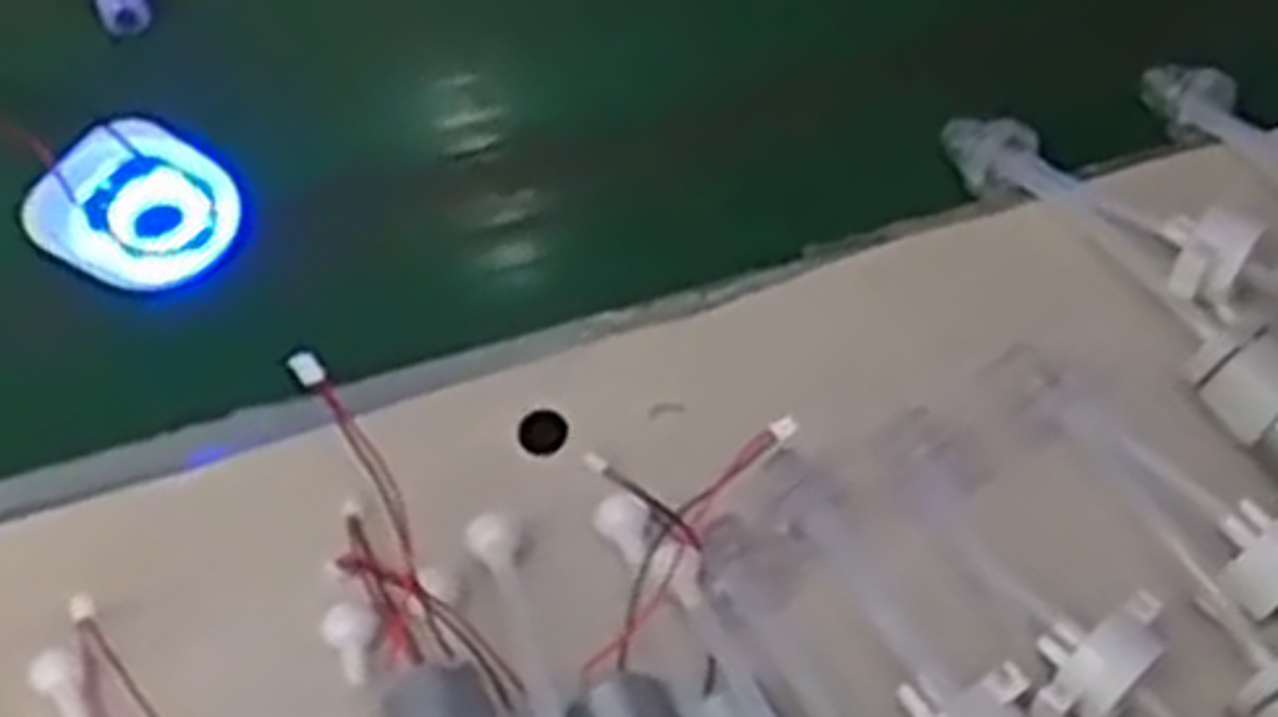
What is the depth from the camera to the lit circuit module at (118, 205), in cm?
51.9
